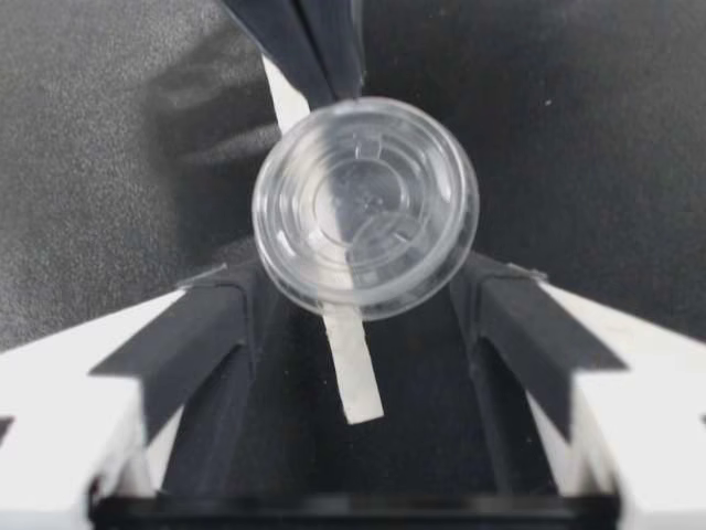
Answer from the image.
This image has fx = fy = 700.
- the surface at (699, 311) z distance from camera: 146 mm.
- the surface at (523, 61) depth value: 172 mm.
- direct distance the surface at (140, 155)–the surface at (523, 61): 102 mm.
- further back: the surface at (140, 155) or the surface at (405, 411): The surface at (140, 155).
